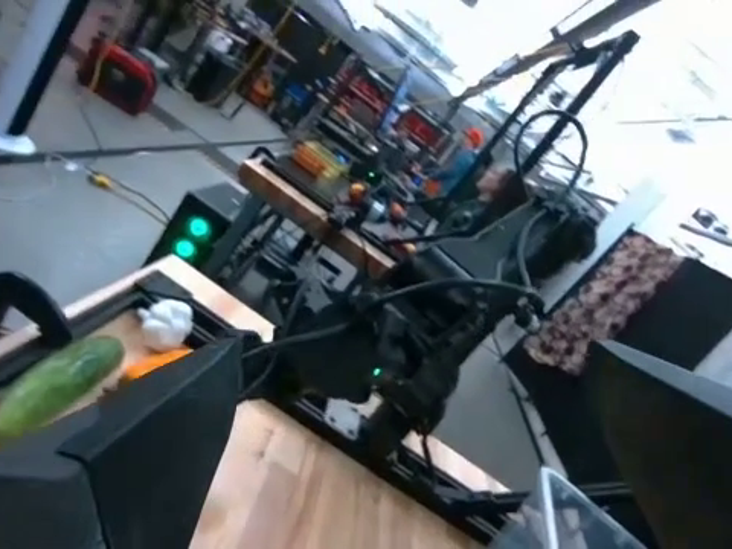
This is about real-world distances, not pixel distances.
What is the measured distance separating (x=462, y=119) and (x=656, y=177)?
1.967 meters

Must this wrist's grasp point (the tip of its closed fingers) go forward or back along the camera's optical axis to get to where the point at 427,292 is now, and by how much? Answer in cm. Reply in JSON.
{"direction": "forward", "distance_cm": 29.7}

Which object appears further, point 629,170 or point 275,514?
point 629,170

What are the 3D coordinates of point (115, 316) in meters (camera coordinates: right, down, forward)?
(-0.292, 0.049, 0.577)

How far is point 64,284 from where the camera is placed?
1.909 meters

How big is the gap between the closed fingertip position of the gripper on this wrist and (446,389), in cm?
52.5

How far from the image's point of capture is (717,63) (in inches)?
142.97

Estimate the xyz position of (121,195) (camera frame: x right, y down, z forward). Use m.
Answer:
(-1.368, -0.439, 2.776)

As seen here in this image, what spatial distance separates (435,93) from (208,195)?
3407 mm

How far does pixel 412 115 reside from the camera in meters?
4.979

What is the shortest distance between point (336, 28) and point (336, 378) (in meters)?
5.251

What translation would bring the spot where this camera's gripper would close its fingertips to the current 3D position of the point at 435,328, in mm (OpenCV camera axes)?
(46, 25, 305)

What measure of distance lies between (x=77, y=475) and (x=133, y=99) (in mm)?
4481

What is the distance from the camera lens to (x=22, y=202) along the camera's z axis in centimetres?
216.7

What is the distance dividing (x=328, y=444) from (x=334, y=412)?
4.5cm

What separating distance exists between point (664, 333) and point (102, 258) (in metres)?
3.448

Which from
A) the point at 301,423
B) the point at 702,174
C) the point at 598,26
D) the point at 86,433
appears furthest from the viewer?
the point at 702,174

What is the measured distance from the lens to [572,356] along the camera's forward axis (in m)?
3.945

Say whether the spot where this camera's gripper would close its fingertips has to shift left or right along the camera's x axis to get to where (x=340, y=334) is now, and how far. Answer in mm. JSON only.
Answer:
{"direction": "left", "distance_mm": 29}

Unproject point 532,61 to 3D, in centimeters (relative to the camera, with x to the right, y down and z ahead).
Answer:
(130.8, -166.4, 384.0)

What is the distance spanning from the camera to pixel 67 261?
2034 millimetres

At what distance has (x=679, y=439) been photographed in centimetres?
7.7

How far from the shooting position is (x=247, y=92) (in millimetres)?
5272

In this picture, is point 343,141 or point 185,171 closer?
point 343,141

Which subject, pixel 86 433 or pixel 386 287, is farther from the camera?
pixel 386 287

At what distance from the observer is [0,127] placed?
2485 millimetres

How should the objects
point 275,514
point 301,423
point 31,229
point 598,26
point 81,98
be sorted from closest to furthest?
point 275,514 < point 301,423 < point 31,229 < point 598,26 < point 81,98
